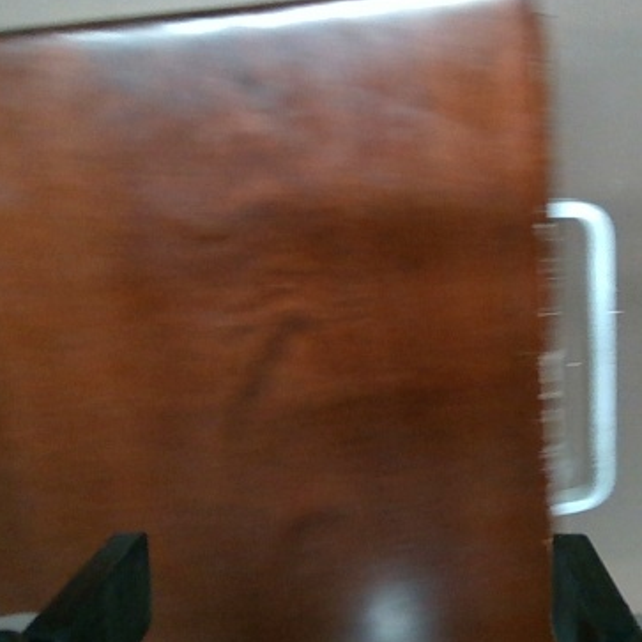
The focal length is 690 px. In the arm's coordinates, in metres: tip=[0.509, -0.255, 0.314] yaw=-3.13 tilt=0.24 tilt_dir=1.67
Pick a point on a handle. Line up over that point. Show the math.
Handle: at (603, 361)
Going straight down, the gripper lands at: (361, 355)
Error right in the image ≈ 0.170 m
Error up in the image ≈ -0.101 m
Image right, in the arm's axes = (cos(yaw), sin(yaw)) = (cos(-3.13), sin(-3.13)) = (-1.000, -0.012)
Image up, in the arm's axes = (-sin(yaw), cos(yaw)) = (0.012, -1.000)
Move = error right × image right + error up × image up = 0.170 × (-1.000, -0.012) + (-0.101) × (0.012, -1.000) = (-0.171, 0.099) m
New position = tip + move = (0.509, -0.255) + (-0.171, 0.099) = (0.338, -0.156) m
Distance to move = √((-0.171)² + 0.099²) = 0.198 m
Lined up before moving (within 0.02 m)? 0.198 ≥ 0.02, so no
